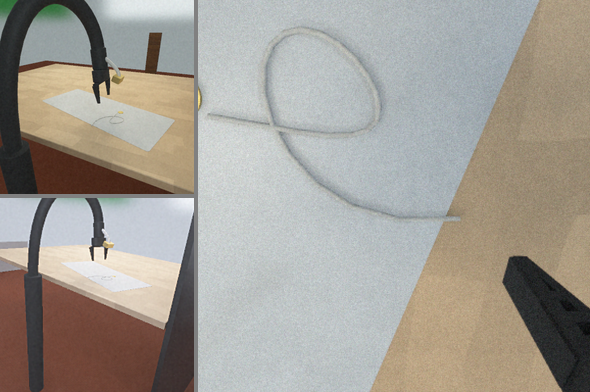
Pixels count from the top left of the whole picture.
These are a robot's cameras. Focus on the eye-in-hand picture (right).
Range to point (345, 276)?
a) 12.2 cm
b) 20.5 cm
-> b)
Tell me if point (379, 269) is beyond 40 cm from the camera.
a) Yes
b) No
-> b)
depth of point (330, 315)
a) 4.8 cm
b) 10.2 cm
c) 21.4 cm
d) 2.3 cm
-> c)
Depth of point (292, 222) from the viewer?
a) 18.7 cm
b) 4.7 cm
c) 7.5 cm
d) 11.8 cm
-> a)
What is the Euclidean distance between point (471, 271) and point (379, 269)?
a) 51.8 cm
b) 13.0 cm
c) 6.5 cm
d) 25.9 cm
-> c)
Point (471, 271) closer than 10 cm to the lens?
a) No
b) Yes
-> a)
